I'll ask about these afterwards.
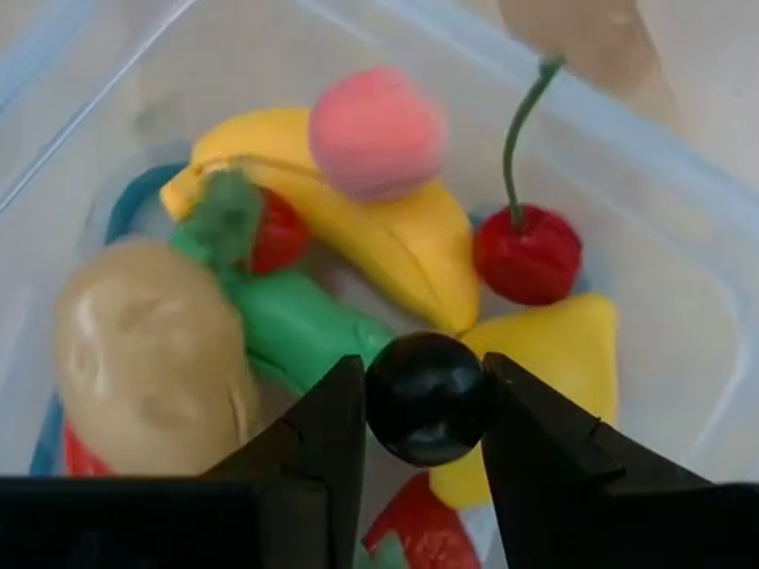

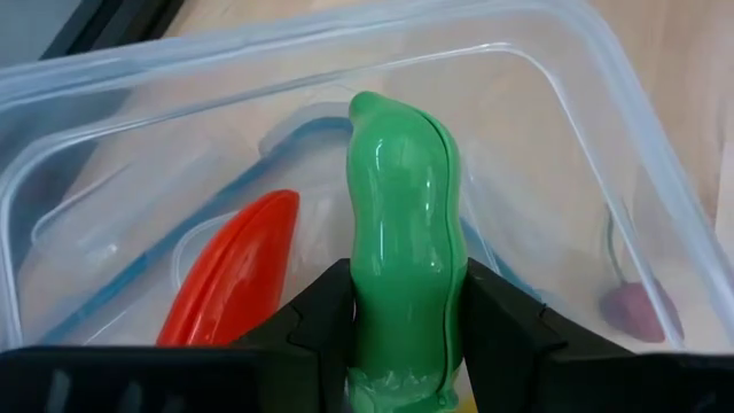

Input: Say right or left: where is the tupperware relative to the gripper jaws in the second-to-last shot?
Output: left
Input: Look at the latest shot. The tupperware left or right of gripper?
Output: right
